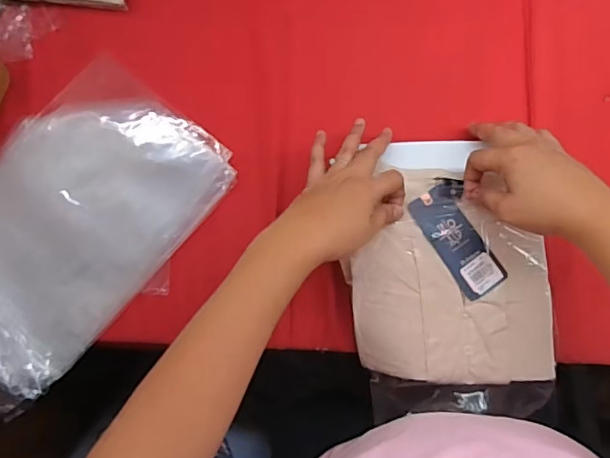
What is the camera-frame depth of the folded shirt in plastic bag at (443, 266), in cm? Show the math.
Edge pixels: (448, 140), (448, 385)
Actual span across the view ≈ 26.0 cm
Span in the image = 385 − 140 = 245 px
Focal length ≈ 510 px
Distance from the camera = focal length × actual span ÷ span in the image = 510 × 26.0 ÷ 245 = 54.1 cm
